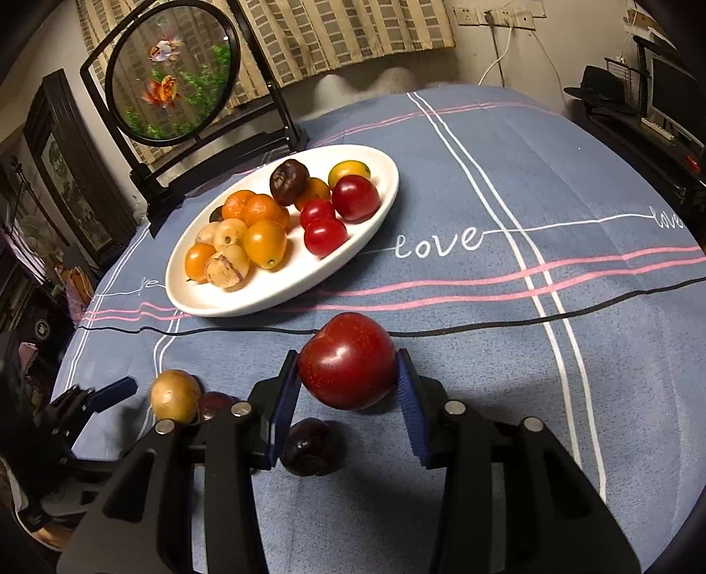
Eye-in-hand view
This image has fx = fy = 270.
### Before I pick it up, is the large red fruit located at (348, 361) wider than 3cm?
Yes

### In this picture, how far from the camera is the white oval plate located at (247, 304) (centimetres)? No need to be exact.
16cm

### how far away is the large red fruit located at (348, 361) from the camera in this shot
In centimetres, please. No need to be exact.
10cm

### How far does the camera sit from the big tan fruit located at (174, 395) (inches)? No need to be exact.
6in

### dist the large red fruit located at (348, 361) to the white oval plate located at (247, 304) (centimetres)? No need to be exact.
9cm

